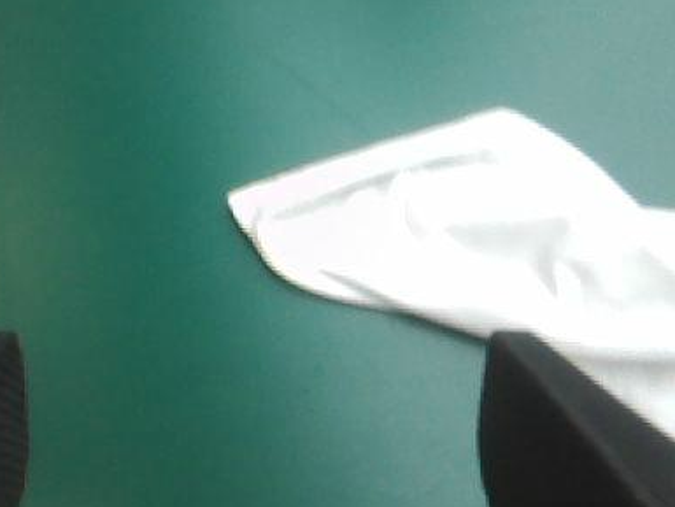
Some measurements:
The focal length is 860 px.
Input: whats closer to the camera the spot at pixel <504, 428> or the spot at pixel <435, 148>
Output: the spot at pixel <504, 428>
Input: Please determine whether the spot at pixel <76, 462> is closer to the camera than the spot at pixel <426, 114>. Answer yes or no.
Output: yes
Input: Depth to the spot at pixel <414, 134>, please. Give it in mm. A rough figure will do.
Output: 506 mm
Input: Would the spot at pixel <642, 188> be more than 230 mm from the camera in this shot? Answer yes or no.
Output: yes
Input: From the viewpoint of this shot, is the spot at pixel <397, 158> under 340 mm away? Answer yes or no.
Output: no
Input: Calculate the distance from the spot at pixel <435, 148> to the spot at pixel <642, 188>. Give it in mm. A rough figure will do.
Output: 111 mm
